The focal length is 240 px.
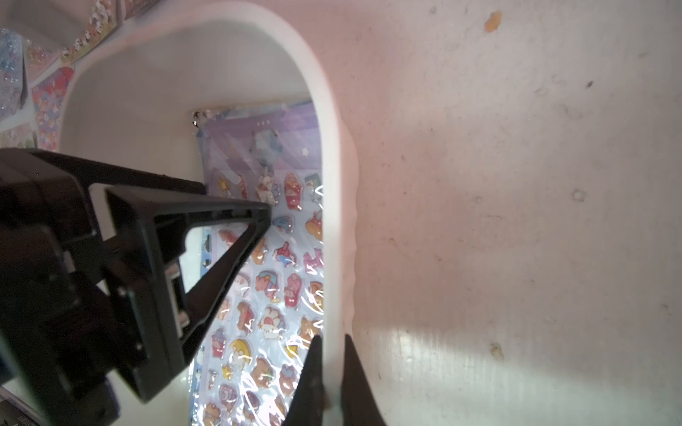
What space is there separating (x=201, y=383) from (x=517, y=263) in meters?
0.212

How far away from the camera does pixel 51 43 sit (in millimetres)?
262

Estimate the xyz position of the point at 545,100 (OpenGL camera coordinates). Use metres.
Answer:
(0.092, 0.045, -0.102)

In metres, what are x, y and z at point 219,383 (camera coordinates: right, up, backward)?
(-0.077, -0.111, -0.167)

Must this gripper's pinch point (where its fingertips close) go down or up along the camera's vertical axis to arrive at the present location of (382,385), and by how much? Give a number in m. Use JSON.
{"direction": "down", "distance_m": 0.038}

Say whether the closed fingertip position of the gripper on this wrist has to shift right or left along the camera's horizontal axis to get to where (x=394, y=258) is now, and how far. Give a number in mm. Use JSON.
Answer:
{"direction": "right", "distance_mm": 34}

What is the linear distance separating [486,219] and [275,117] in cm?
12.0

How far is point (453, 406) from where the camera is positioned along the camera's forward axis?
0.387 ft

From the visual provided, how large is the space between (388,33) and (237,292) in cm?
16.9

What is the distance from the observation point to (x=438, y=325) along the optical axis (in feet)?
0.394

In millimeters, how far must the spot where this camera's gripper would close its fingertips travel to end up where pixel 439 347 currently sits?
61

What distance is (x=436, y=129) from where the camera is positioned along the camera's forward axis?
11.8 cm

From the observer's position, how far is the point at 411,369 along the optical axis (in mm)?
125

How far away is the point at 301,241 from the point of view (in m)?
0.142

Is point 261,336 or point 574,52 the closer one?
point 574,52

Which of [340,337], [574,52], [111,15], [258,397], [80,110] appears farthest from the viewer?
[111,15]

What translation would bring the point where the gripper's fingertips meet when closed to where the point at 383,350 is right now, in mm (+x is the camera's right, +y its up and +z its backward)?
(29, -20, -36)

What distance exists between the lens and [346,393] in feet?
0.216

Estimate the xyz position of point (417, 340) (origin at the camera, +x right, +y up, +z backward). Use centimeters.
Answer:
(4.5, -6.2, -12.4)

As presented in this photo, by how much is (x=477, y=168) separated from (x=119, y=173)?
17.7 cm

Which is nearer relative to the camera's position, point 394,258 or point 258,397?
point 394,258

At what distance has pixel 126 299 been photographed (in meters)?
0.083

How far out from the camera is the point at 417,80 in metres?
0.120

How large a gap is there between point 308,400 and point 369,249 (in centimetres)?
7.9

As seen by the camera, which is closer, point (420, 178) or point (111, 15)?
point (420, 178)

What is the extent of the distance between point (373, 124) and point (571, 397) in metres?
0.144

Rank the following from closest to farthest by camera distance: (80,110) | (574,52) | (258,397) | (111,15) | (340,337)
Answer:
(340,337) → (574,52) → (80,110) → (258,397) → (111,15)
